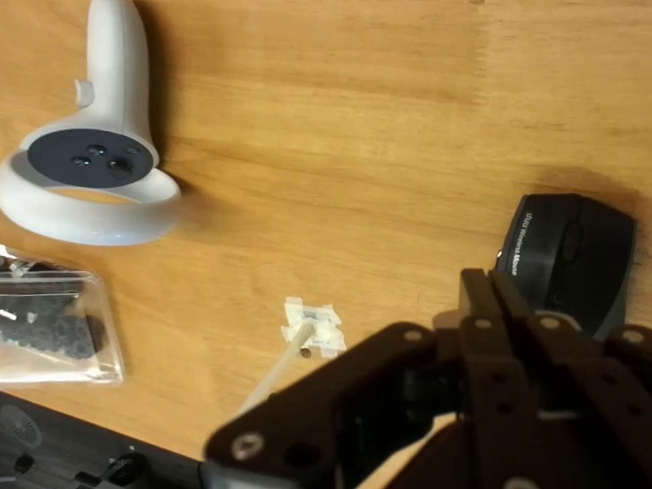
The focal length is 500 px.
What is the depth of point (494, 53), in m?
0.235
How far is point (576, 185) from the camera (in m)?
0.246
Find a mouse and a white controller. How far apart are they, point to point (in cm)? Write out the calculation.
Mouse: pixel (593, 238), depth: about 23.3 cm
White controller: pixel (121, 81), depth: about 28.1 cm
Difference across the image: about 26.2 cm
Depth difference = 28.1 - 23.3 = 4.8 cm
Distance = sqrt(difference across the image^2 + depth difference^2) = sqrt(26.2^2 + 4.8^2) = 26.6 cm
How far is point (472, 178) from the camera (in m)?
0.263
